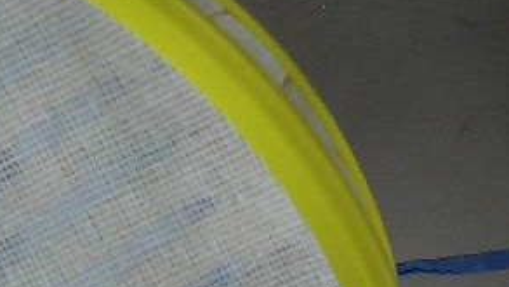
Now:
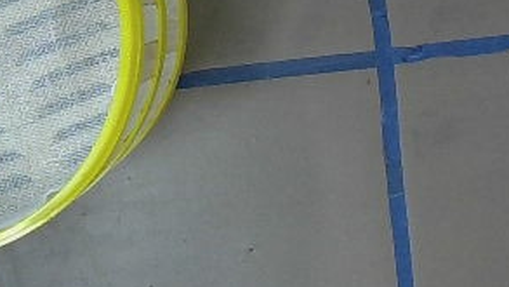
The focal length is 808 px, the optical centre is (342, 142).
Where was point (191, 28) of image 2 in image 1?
out of view
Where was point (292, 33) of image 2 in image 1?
hidden
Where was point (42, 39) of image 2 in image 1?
out of view
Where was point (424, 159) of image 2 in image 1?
out of view
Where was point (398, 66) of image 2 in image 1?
out of view
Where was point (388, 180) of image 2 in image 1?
out of view
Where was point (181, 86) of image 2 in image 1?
out of view
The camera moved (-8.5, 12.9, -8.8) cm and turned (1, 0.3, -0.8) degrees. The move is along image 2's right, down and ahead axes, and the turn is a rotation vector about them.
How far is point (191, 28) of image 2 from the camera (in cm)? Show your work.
Match in image 1: out of view, so can't triangulate
Depth ≈ 47.5 cm
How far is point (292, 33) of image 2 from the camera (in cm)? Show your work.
Match in image 1: hidden, so can't triangulate
Depth ≈ 47.5 cm
